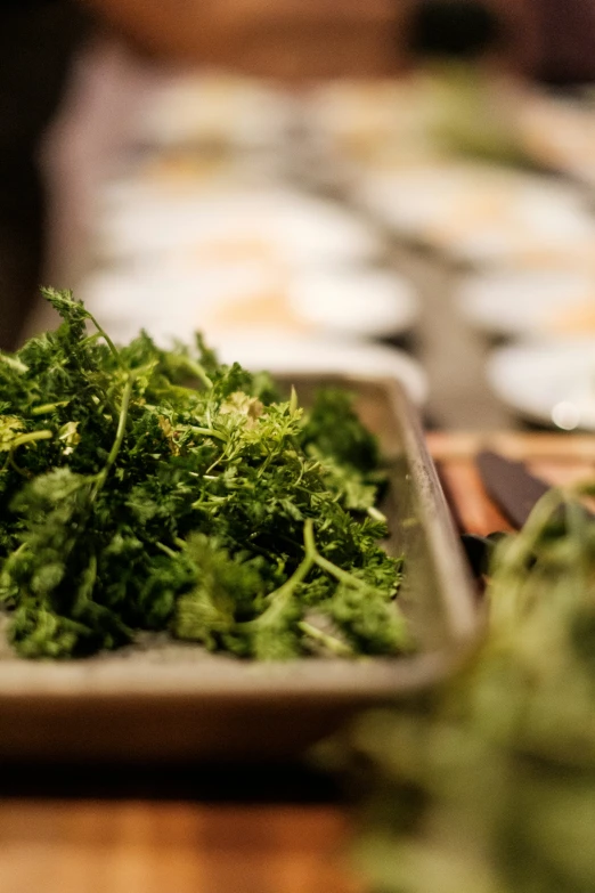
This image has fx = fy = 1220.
(1) Determine whether the knife blade or the parsley stem at pixel (x=117, y=436) is closer to the camera. Return JSON.
Solution: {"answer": "parsley stem"}
(2) Compute the depth of the white plate at pixel (x=255, y=299) in camera coordinates. Measure in m. Round it. Return JSON.
Solution: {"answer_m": 0.94}
(3) How much distance separates the camera from point (x=30, y=698) (m)? Round it. Return JSON.
Solution: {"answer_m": 0.44}
(4) Tell me how far into the scene point (x=57, y=746) sits, measured from the camera. Measure in m. Round it. Return JSON.
Solution: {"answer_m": 0.46}
(5) Which of point (x=166, y=452) and point (x=545, y=456) is the camera farther from? Return JSON.
Solution: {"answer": "point (x=545, y=456)"}
